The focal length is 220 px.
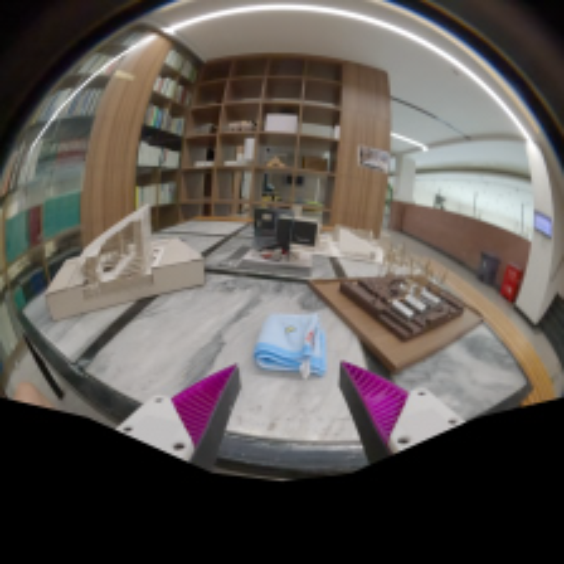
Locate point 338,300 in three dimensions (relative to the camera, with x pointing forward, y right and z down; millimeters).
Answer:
(631, 165, 57)

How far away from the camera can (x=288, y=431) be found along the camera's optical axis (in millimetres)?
255

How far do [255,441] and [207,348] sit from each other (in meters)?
0.22

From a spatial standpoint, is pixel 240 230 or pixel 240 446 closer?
pixel 240 446

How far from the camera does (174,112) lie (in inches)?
83.91

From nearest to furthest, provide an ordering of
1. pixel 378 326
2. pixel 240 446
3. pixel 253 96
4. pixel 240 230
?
pixel 240 446 → pixel 378 326 → pixel 240 230 → pixel 253 96

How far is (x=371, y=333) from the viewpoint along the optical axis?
0.48 m

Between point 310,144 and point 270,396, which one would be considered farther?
point 310,144

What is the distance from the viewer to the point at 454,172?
3955 mm

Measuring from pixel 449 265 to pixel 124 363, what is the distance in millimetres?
4661

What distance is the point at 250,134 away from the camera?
98.44 inches

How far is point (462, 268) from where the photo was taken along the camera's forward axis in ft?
11.04

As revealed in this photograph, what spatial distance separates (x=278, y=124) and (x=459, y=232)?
14.594 ft

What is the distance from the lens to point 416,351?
0.42 meters

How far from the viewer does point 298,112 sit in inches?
97.81

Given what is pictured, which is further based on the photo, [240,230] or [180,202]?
[180,202]

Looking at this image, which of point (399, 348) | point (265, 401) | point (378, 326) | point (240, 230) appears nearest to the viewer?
point (265, 401)

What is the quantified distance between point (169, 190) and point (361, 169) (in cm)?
258.3

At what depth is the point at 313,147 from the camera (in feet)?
9.54

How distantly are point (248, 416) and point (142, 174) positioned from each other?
3.03 meters

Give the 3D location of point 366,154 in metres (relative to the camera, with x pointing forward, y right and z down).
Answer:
(2.357, 1.086, -1.638)

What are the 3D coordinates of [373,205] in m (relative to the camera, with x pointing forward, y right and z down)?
(2.599, 1.201, -1.002)

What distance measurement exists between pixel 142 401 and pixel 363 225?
2.92 m
